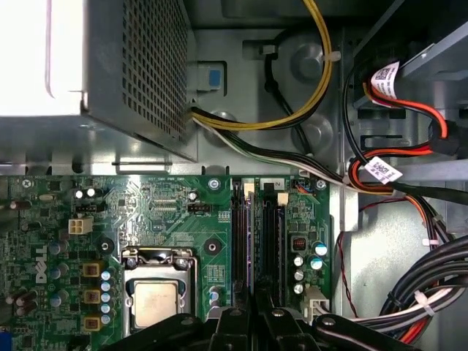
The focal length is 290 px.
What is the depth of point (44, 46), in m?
0.06
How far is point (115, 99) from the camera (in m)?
0.07
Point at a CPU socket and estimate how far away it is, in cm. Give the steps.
Position in the image: (159, 290)
Edges: (122, 291), (196, 290)
Size in pixels = √((196 - 122)² + (291 - 290)²) = 74 px
Physical size ≈ 5.0 cm
Distance = focal length × physical size / size in pixels = 290 × 5.0 / 74 = 19.6 cm
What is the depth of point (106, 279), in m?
0.19
